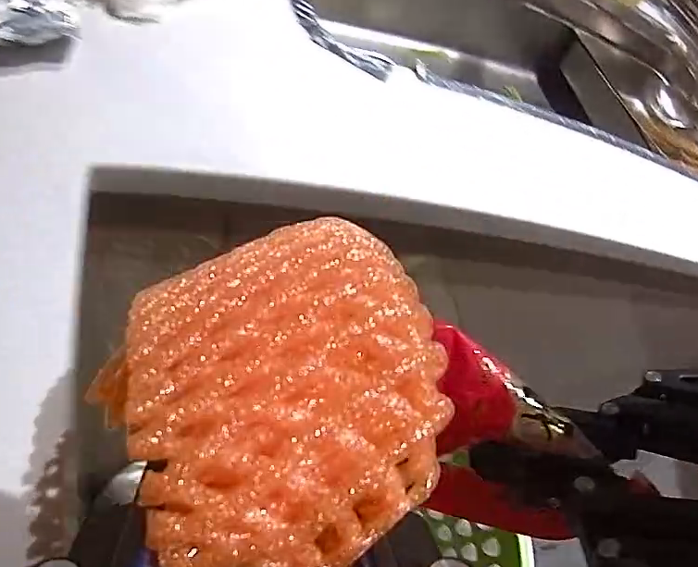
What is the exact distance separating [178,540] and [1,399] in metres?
0.101

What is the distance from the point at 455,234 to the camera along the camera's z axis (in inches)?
11.70

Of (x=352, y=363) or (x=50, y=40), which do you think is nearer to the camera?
(x=352, y=363)

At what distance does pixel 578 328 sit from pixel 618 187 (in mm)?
146

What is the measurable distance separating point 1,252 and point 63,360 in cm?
4.7

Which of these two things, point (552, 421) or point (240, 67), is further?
point (240, 67)

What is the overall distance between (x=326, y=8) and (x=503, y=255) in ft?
1.572

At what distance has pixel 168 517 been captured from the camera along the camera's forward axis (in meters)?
0.083

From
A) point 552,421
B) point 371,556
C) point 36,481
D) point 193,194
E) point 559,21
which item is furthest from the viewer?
point 559,21

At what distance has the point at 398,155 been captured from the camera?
274 mm

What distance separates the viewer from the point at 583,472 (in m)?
0.177

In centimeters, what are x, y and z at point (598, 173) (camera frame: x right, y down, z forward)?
(17.0, -7.6, 35.5)

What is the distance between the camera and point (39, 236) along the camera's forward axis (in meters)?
0.178

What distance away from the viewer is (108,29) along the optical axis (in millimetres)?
250

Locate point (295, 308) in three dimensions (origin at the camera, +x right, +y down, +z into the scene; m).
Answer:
(-0.010, 0.005, 0.103)

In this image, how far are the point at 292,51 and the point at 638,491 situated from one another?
0.261 m

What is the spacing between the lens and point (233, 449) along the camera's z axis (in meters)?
0.086

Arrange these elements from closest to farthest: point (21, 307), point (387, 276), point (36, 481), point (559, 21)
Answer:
point (387, 276) → point (36, 481) → point (21, 307) → point (559, 21)

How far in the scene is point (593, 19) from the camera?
29.34 inches

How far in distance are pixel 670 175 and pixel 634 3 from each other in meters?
0.479

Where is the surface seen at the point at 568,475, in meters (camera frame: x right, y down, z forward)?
(0.078, 0.063, 0.178)

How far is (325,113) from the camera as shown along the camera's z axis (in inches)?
10.65

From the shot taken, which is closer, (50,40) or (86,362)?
(86,362)
